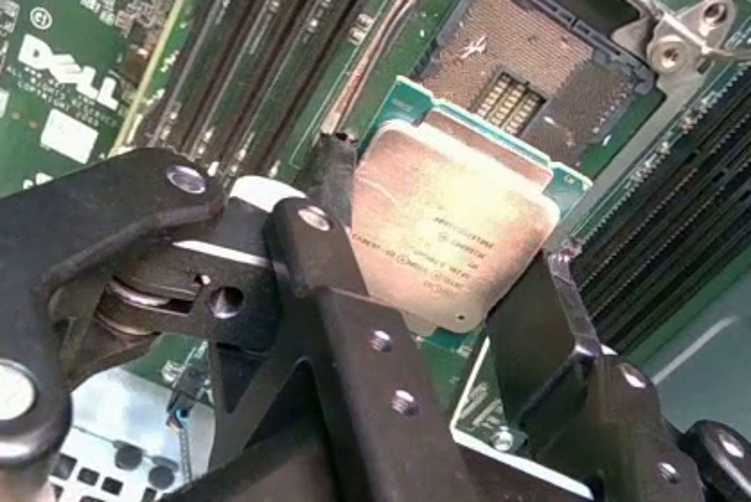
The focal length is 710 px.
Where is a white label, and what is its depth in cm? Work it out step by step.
Location: (67, 137)
Edges: (45, 126), (91, 146)
Span in pixels = √((91 − 45)² + (146 − 126)²) = 50 px
True span ≈ 1.3 cm
Depth = focal length × true span / span in pixels = 710 × 1.3 / 50 = 18.5 cm
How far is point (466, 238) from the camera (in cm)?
14.4
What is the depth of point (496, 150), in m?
0.14
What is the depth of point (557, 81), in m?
0.18
